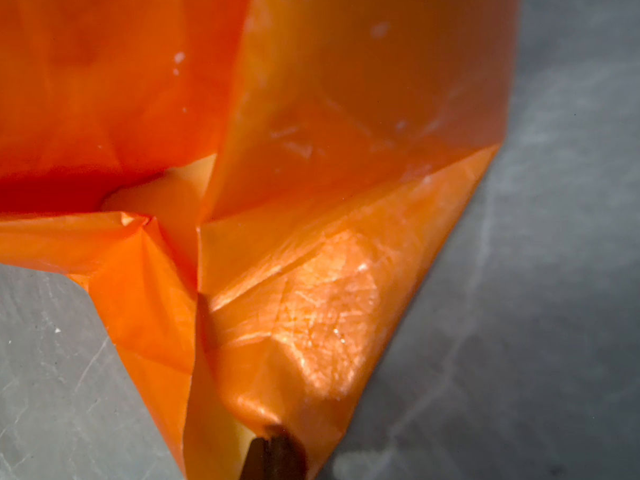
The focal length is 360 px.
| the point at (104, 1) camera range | 2.3in |
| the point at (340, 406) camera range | 3.5in |
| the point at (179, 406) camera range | 3.9in |
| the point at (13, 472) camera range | 5.4in |
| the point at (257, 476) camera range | 3.0in |
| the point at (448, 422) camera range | 3.3in |
